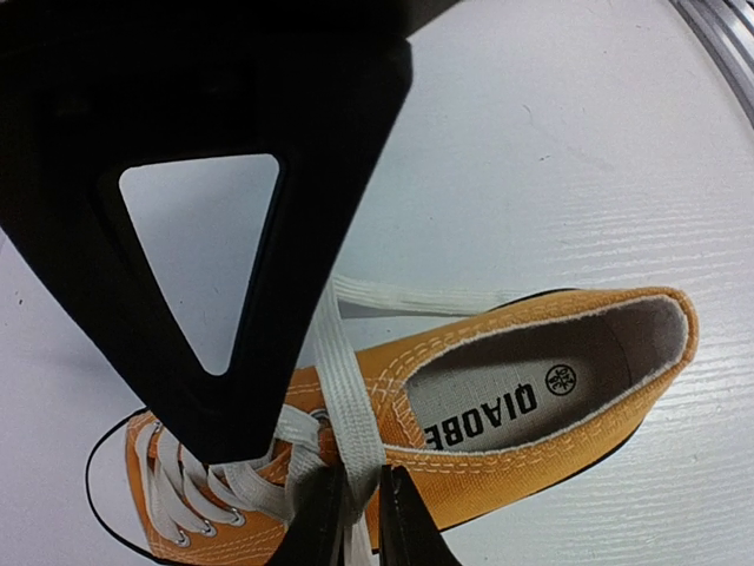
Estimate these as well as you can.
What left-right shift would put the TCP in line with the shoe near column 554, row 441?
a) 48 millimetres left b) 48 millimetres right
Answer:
b)
